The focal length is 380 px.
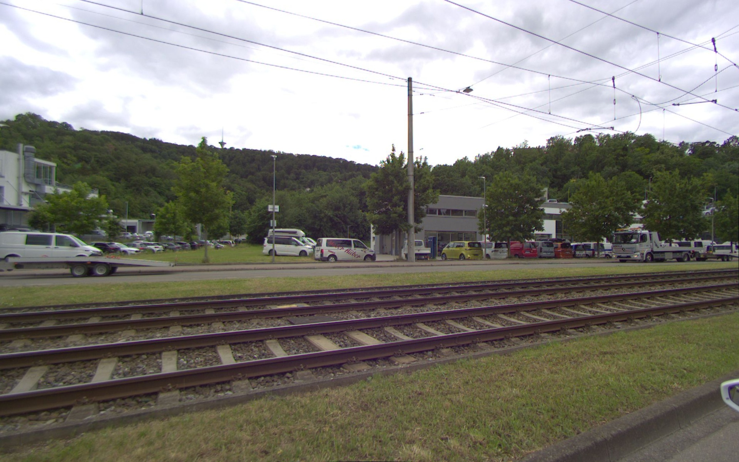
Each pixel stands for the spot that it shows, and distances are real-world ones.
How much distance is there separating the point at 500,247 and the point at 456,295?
2831cm

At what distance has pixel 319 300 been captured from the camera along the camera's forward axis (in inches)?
355

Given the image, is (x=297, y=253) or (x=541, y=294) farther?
(x=297, y=253)

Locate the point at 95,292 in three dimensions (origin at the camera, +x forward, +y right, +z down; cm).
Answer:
(839, -613, 126)

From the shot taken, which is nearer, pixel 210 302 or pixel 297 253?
pixel 210 302

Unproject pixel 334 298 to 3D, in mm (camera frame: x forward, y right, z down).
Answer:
(9280, -924, 1523)

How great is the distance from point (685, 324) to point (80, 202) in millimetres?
41926

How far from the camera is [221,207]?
2254 cm

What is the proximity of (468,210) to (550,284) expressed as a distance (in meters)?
39.1

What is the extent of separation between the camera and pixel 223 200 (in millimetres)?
23188

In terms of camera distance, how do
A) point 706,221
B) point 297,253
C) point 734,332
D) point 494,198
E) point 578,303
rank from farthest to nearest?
1. point 706,221
2. point 297,253
3. point 494,198
4. point 578,303
5. point 734,332

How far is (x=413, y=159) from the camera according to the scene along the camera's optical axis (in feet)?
92.6

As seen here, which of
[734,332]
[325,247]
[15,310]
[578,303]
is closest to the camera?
[734,332]

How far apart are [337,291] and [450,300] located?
2791 mm

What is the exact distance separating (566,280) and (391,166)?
16107 mm

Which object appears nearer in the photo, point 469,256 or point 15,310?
point 15,310

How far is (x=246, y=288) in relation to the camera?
9524mm

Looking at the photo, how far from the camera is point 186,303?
787 centimetres

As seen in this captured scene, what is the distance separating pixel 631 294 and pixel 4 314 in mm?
13720

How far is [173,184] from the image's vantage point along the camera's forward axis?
2285 centimetres

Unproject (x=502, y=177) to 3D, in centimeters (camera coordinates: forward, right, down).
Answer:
(3346, 1152, -475)

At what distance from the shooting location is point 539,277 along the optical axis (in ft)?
45.7

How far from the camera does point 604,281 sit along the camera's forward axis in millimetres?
12260
